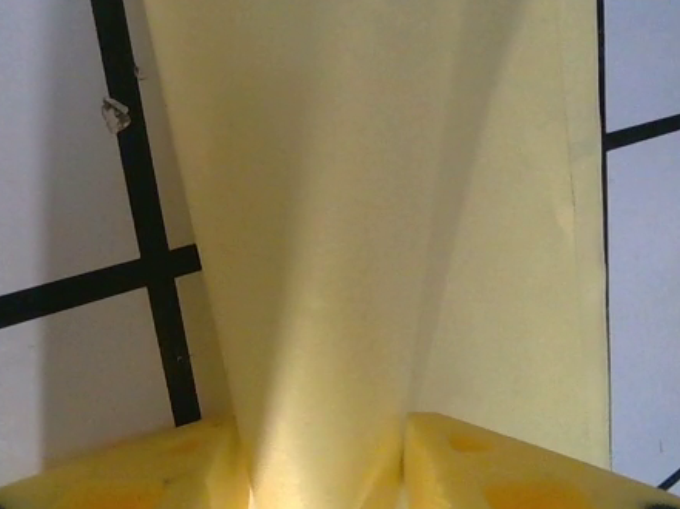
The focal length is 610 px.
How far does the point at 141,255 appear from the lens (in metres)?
0.08

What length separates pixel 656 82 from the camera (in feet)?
0.46

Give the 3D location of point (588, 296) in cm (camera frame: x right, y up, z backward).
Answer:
(5.5, -0.9, -13.8)

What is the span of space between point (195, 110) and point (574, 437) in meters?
0.11

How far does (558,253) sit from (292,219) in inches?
2.59

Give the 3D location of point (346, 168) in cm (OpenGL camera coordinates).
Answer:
(0.1, 1.3, -9.3)

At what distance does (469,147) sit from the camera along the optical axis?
10.8 centimetres

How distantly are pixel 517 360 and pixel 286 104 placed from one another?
0.07m

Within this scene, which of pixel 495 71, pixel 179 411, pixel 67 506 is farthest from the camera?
pixel 495 71

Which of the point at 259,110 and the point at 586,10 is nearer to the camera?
the point at 259,110

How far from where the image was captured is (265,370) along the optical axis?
0.302 feet

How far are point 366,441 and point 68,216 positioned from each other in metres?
0.06

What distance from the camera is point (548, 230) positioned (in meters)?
0.12

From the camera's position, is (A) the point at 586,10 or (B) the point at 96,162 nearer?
(B) the point at 96,162

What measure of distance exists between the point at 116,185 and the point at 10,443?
0.04 metres

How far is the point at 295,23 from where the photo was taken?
8.3 cm

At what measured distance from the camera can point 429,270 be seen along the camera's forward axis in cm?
10.7

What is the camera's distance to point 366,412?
103 millimetres

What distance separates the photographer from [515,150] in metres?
0.12

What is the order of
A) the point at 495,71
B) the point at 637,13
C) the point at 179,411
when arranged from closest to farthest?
the point at 179,411
the point at 495,71
the point at 637,13

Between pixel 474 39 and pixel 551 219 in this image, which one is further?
pixel 551 219

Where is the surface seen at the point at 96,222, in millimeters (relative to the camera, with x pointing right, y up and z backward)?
(-31, 4, -76)

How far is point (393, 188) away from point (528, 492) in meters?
0.05
